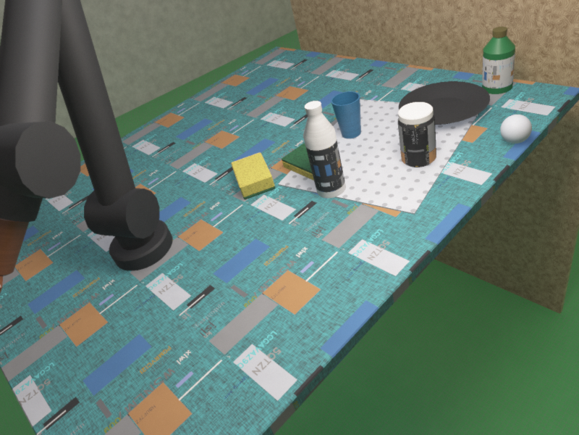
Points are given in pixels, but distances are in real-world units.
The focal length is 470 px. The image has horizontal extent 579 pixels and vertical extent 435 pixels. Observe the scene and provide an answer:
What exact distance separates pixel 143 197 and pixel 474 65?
3.262 ft

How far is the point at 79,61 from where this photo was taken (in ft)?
2.495

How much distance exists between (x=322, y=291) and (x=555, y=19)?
2.923 feet

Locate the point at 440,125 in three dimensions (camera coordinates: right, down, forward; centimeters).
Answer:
(33.8, -20.5, 105.7)

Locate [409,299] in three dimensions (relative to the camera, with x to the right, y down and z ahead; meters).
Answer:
(0.471, 0.320, 1.858)

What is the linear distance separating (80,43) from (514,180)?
1263mm

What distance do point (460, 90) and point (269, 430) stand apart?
88.5 cm

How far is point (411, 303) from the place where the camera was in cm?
184.0

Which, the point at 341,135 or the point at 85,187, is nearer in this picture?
the point at 341,135

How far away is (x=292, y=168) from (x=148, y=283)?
391 millimetres

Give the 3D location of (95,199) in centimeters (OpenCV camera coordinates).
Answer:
(-36.2, -3.4, 88.0)

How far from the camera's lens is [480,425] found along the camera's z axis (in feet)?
4.716

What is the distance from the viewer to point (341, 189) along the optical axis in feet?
3.111

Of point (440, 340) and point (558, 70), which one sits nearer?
point (558, 70)

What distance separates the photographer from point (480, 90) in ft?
3.582

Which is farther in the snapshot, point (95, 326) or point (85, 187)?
point (85, 187)

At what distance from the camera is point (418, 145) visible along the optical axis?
91.9 centimetres

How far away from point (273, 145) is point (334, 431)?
0.958 m

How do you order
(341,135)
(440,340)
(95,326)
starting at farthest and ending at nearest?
(440,340) > (341,135) > (95,326)

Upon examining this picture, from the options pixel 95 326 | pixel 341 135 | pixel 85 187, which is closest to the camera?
pixel 95 326

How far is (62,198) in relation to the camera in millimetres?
1216

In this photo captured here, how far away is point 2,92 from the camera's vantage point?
0.591 m

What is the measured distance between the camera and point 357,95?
106.7 centimetres
